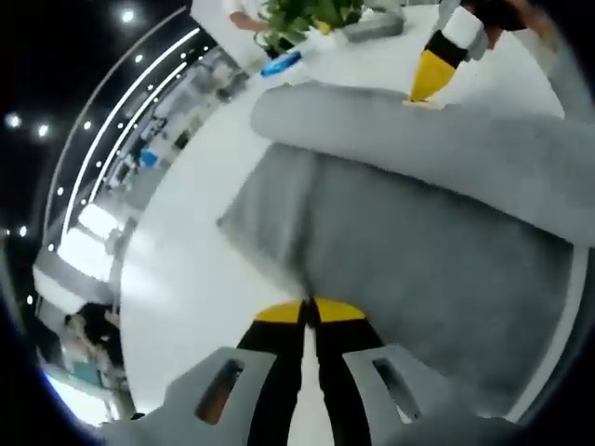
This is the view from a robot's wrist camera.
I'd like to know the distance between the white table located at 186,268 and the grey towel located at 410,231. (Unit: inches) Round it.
11
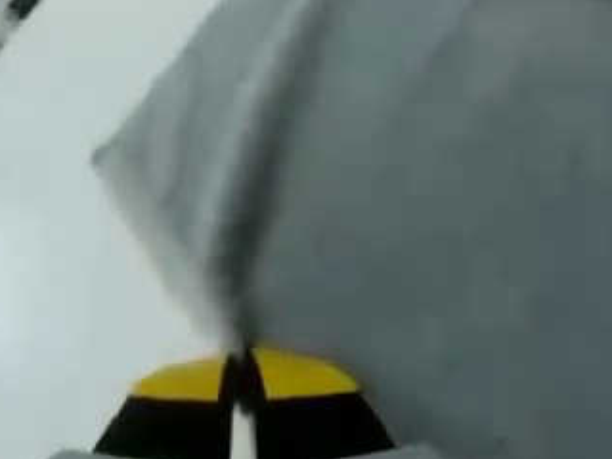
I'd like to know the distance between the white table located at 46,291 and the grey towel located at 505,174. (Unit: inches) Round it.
9
